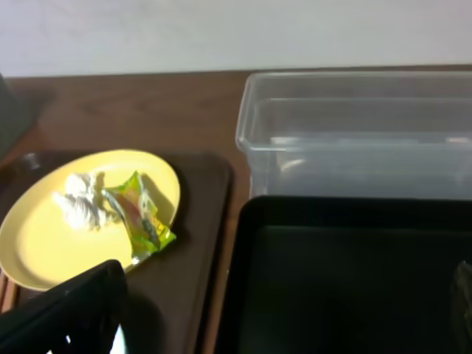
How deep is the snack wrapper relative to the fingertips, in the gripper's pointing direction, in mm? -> 249 mm
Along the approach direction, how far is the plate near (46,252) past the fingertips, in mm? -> 198 mm
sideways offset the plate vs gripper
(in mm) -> left by 246 mm
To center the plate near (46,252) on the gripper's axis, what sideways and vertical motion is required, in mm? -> left by 246 mm, then down by 146 mm
